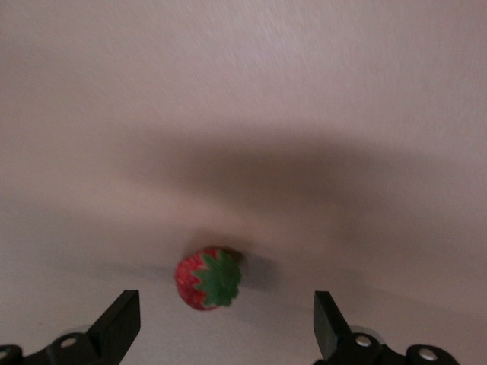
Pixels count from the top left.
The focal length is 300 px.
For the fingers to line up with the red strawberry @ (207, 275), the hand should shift 10 mm to the left.
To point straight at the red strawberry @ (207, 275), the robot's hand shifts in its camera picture up.
